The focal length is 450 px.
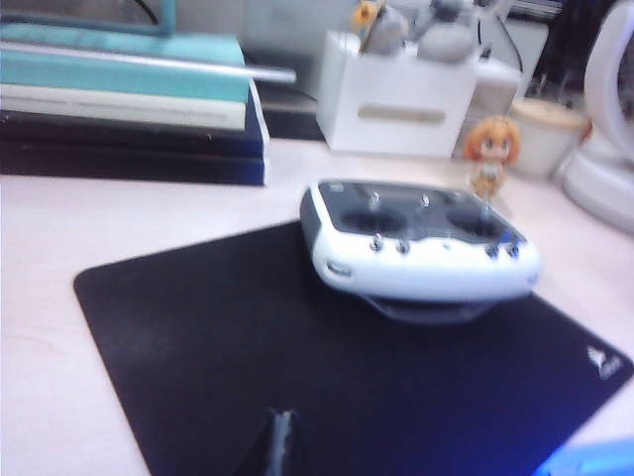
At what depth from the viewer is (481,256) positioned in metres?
0.308

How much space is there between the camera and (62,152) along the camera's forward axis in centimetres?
41.7

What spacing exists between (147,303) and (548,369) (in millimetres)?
274

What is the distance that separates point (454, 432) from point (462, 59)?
46.2 centimetres

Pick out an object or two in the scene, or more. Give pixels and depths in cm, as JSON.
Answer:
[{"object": "black mat", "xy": [298, 377], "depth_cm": 27.0}]

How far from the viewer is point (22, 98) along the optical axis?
41.2 centimetres

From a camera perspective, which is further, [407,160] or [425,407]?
[407,160]

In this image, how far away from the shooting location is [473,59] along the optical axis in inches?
22.92

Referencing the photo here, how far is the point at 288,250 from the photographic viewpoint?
1.245ft

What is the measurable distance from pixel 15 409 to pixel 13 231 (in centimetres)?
17.4

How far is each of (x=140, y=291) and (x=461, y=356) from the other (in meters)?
0.224

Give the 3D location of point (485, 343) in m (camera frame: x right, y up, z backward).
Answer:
(0.113, -0.074, -0.318)

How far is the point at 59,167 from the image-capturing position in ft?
1.385

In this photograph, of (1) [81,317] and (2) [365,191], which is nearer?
(1) [81,317]

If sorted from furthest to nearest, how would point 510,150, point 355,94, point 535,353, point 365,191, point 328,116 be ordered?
point 328,116 > point 355,94 > point 510,150 > point 365,191 > point 535,353

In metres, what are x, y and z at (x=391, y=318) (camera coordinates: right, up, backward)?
(0.048, -0.057, -0.325)

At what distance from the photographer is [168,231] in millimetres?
382

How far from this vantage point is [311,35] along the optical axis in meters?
0.665
